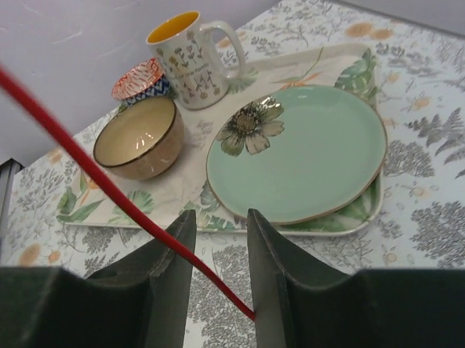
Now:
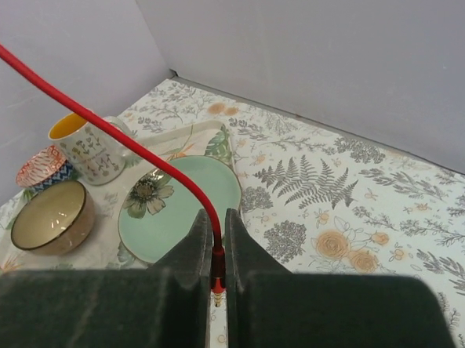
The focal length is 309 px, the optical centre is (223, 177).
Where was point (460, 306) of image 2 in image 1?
out of view
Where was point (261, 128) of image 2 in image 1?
[428, 59]
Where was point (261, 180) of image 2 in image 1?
[418, 134]
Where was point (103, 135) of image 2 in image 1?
[208, 46]
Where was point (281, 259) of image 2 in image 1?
[437, 260]
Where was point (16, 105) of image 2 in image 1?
[122, 8]
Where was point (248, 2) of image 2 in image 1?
out of view
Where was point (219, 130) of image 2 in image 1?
[359, 58]
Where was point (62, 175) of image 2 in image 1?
[156, 91]
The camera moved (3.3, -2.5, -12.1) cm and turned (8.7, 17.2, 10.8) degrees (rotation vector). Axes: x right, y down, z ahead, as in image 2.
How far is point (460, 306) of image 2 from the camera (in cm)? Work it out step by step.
Match in image 1: out of view, so can't triangulate
Depth by eye ≈ 30.9 cm
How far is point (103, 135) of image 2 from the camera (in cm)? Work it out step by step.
Match in image 1: (208, 46)
Lens distortion: small
Without the rotation = (208, 46) rotated by (-8.7, -17.2, -10.8) degrees = (93, 105)
Disparity in y = 105 - 135 = -30 px
Pixels from centre = 105 - 177 = -72 px
Depth = (focal length · move down - pixels from centre · move ahead) / disparity = (309 · (-2.5) - (-72) · (-12.1)) / (-30) = (-772.5 - 871.2) / (-30) = -1643.7 / (-30) = 54.8 cm
